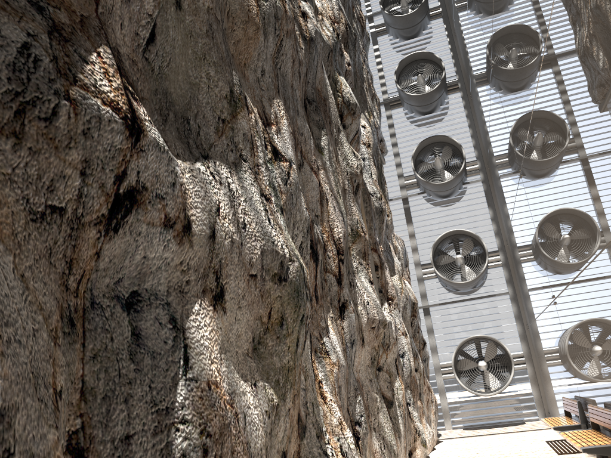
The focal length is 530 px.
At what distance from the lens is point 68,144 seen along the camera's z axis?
78.2 inches

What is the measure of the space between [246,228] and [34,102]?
1673 millimetres

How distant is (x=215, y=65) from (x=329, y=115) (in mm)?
4111

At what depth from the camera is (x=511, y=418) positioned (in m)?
15.0

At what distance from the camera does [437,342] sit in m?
15.9

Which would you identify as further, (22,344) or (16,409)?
(22,344)

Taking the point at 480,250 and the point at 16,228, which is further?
the point at 480,250

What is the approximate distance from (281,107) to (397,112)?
14.0 m

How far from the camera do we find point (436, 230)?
1700cm

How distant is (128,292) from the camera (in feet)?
8.02

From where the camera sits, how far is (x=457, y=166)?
55.5 ft

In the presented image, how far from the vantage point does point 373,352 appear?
7038 mm

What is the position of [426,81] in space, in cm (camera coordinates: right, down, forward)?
(413, -502, 1800)

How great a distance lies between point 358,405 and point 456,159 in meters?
11.8

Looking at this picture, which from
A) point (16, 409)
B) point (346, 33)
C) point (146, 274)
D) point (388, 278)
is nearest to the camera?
point (16, 409)

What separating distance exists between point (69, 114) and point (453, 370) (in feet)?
45.9

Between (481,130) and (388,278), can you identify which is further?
(481,130)

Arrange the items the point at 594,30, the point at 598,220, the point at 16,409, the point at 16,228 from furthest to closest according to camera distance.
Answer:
the point at 598,220 → the point at 594,30 → the point at 16,228 → the point at 16,409

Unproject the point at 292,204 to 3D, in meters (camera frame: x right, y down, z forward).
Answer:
(-0.11, -0.22, 4.72)

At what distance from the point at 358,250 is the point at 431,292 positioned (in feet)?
31.7

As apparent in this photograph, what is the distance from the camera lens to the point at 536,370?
48.8 ft

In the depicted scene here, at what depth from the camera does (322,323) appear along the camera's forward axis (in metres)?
5.13

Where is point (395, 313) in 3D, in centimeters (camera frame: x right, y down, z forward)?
(169, 158, 993)
